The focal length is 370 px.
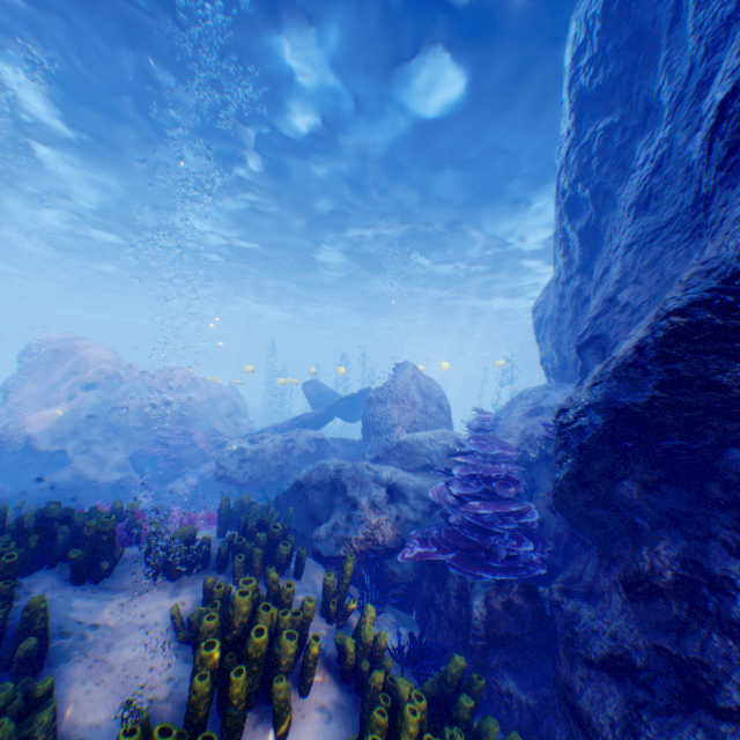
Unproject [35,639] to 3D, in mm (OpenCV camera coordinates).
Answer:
(-2686, 2166, 2969)

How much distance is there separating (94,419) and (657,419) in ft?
52.9

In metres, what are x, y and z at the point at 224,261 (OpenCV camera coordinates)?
(-10.80, -8.05, 27.55)

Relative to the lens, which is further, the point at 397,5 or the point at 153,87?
the point at 153,87

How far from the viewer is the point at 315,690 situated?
3328 mm

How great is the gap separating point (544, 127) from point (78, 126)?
1615cm

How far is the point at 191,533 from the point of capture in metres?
4.88

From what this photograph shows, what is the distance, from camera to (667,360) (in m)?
2.85

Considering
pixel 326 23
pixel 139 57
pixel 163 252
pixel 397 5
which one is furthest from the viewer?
pixel 163 252

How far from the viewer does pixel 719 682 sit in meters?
2.68

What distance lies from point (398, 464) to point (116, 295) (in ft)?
157

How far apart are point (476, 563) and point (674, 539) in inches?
79.3

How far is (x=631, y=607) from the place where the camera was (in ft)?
10.8

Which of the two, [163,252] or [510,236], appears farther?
[163,252]

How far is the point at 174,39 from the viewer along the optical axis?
959 centimetres

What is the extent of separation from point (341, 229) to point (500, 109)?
35.1 ft

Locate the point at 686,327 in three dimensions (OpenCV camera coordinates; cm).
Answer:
(232, -31, 271)

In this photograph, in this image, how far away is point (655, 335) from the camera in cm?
288

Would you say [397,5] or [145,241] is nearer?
[397,5]

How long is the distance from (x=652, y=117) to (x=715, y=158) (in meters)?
3.33

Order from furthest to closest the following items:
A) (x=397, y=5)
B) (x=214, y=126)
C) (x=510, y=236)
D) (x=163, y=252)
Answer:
(x=163, y=252), (x=510, y=236), (x=214, y=126), (x=397, y=5)

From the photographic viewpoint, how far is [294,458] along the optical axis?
1152 cm

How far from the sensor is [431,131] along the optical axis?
1208 cm
